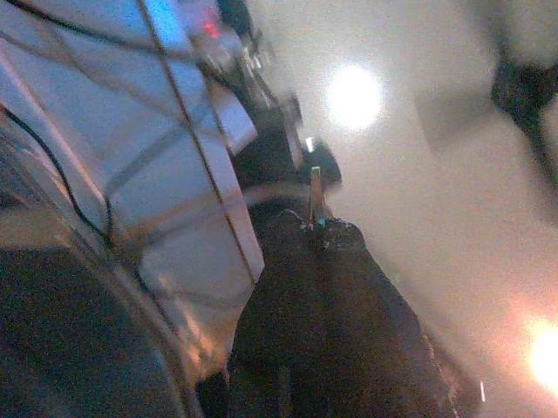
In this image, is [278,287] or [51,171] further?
[51,171]

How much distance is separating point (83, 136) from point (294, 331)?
456mm

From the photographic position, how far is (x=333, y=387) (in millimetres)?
55

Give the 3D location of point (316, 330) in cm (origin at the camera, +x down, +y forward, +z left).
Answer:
(2.1, 6.1, -0.6)

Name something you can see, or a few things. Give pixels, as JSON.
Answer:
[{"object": "thin handle", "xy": [314, 195]}]

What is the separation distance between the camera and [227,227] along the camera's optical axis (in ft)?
2.011

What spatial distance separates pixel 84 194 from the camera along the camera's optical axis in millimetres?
464

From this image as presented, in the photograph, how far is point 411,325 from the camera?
62 mm

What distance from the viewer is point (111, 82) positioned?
1.320 ft

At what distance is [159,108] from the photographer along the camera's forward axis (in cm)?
44.1

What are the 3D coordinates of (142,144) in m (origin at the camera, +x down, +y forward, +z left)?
(-0.086, 0.459, 0.183)

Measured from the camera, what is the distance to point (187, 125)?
1.543ft

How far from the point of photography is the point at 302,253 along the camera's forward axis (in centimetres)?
7.8

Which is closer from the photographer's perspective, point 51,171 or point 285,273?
point 285,273

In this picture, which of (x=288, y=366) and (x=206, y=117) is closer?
(x=288, y=366)

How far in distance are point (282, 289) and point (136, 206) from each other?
49.0 cm

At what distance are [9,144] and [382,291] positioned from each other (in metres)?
0.425
